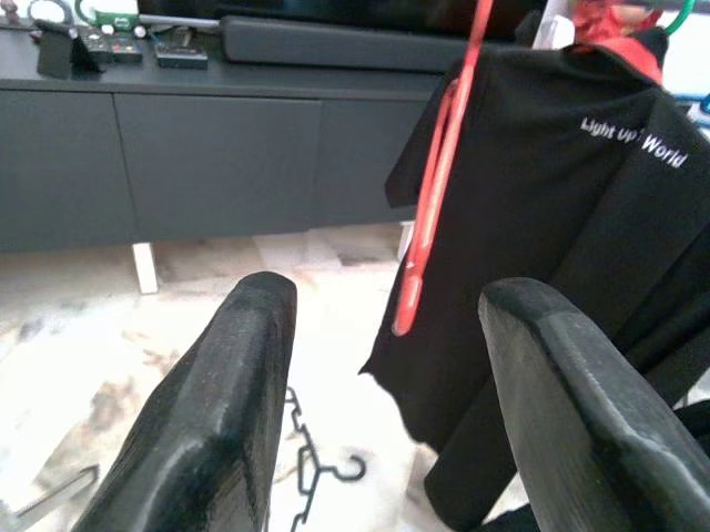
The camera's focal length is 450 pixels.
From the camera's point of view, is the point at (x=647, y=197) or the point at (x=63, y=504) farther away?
the point at (x=63, y=504)
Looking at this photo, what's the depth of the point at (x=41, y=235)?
90.0 cm
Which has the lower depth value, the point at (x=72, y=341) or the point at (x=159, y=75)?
the point at (x=159, y=75)
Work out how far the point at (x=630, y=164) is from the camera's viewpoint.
36.3 cm
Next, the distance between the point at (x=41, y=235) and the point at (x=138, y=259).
21.1 cm
